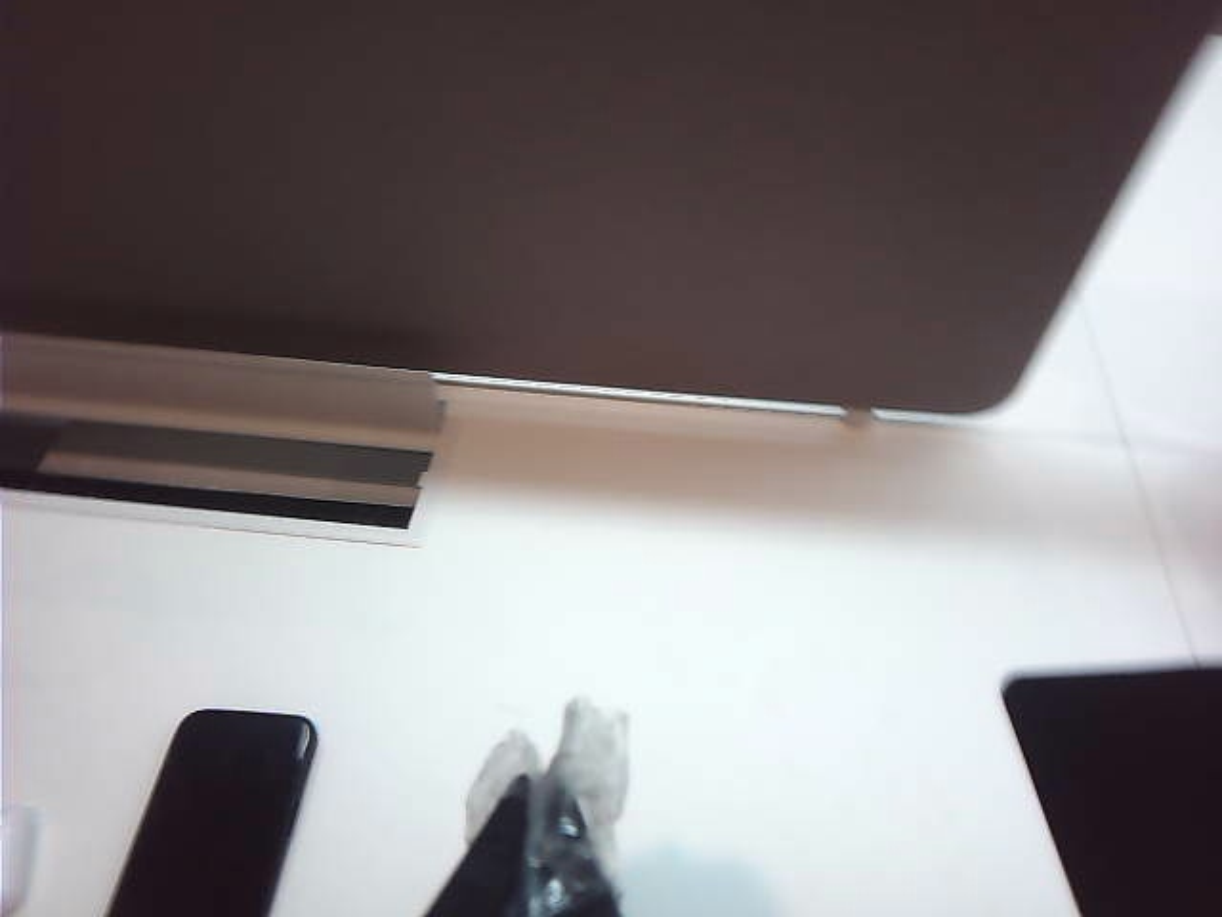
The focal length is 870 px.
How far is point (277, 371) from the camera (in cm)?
63.6
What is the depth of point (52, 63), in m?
0.486
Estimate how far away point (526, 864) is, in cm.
8.2
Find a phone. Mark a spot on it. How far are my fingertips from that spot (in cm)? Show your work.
Where the fingertips would meet: pixel (540, 793), depth ≈ 9.6 cm
Phone: pixel (210, 849), depth ≈ 46.8 cm
Ahead = object depth - fingertip depth = 46.8 - 9.6 = 37.2 cm
Right of the fingertips ≈ -21.2 cm
Down from the fingertips ≈ 17.4 cm
Distance = √(ahead² + right² + down²) = √(37.2² + (-21.2)² + 17.4²) = 46.2 cm
